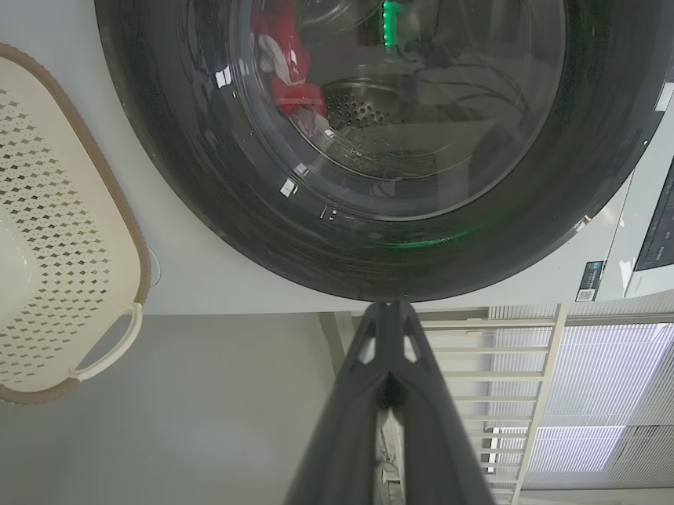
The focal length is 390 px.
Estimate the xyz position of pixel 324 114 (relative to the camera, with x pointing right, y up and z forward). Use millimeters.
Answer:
(-13, 168, 467)

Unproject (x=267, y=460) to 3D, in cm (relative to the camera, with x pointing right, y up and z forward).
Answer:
(-19.0, -58.1, 108.9)

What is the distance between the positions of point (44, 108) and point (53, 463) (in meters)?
0.428

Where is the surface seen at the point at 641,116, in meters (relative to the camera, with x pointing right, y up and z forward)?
(0.255, 0.115, 0.280)

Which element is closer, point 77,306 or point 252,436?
point 77,306

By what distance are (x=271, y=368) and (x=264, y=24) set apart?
0.950 meters

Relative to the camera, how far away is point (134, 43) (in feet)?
1.120

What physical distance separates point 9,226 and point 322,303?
381 millimetres

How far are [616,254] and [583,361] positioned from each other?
1635mm

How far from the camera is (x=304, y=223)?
16.76 inches

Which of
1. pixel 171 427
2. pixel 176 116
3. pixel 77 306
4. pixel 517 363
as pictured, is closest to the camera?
pixel 176 116

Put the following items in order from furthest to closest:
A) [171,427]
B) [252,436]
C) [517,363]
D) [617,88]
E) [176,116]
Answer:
[517,363], [252,436], [171,427], [176,116], [617,88]

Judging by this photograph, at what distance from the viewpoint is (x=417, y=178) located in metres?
0.431

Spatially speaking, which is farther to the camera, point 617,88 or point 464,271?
point 464,271

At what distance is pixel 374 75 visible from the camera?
425mm

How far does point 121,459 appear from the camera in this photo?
0.614m

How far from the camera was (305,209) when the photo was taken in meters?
0.424

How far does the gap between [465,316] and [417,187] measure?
130.0cm

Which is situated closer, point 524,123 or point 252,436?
point 524,123

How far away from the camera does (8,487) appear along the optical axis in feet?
1.488

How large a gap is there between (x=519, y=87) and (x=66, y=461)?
2.316 feet

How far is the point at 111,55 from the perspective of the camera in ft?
1.159

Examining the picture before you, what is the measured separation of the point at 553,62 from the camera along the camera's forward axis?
31.1cm
